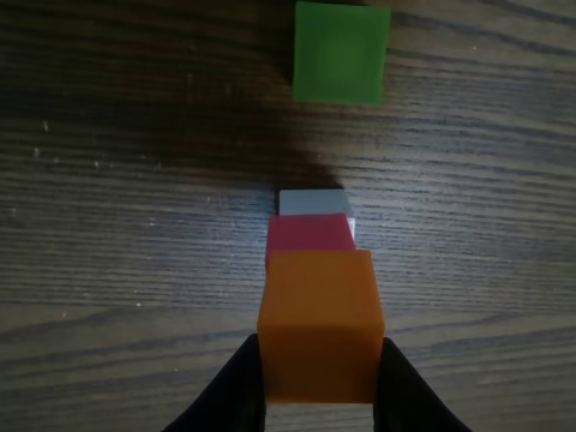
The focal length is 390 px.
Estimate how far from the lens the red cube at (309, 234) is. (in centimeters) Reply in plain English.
It's 11.8 cm away.

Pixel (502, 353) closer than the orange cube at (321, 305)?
no

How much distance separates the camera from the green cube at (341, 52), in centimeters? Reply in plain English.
10.6 cm or so.

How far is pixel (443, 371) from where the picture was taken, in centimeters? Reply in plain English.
Around 19.9 cm.

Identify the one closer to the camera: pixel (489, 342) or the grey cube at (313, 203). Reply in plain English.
The grey cube at (313, 203) is in front.

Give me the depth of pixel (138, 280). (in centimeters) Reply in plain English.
Around 17.1 cm.

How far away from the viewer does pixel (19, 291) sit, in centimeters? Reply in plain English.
17.2 cm from the camera.

